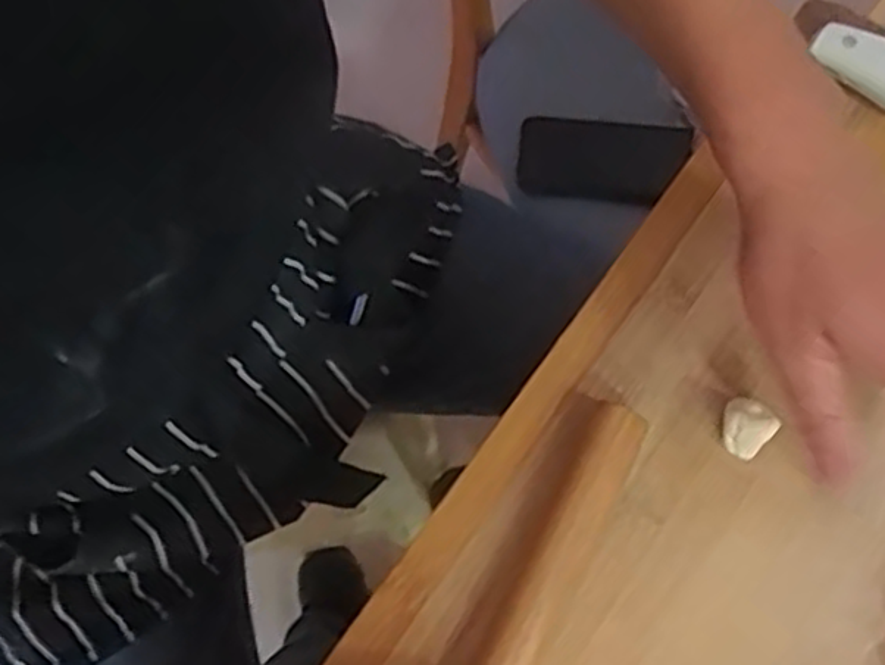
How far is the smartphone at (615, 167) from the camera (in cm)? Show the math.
Edges: (519, 141), (690, 155)
Actual size across the line of sight ~ 14.9 cm
Apparent size = sqrt((690 - 519)**2 + (155 - 141)**2) = 172 px
Focal length ~ 940 px
Depth = focal length * actual size / apparent size = 940 * 14.9 / 172 = 81.4 cm
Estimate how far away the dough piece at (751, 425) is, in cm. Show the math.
Edges: (769, 407), (727, 451)
Actual size across the line of sight ~ 2.7 cm
Apparent size = sqrt((769 - 727)**2 + (451 - 407)**2) = 61 px
Depth = focal length * actual size / apparent size = 940 * 2.7 / 61 = 41.6 cm
